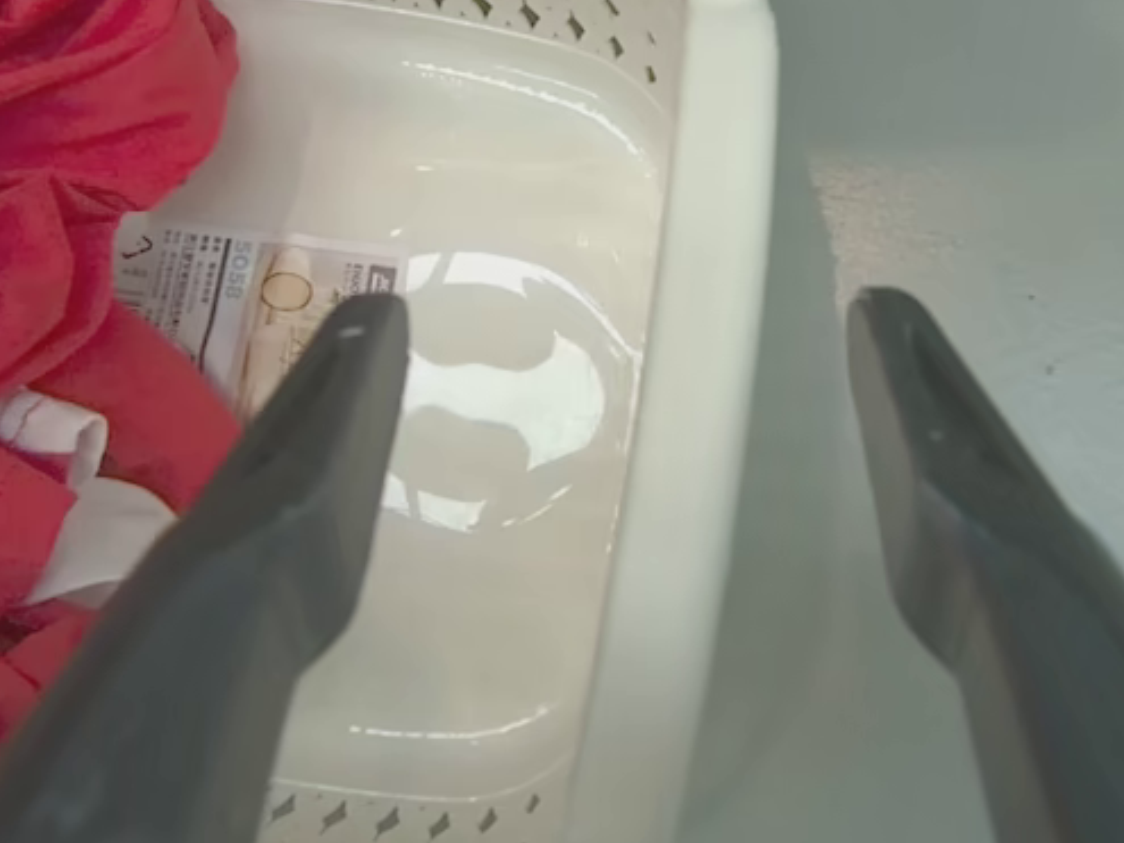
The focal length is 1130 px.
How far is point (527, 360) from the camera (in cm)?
25.3
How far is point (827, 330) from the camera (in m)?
0.247
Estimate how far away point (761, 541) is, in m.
0.247
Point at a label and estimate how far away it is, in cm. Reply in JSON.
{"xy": [235, 294], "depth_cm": 25.5}
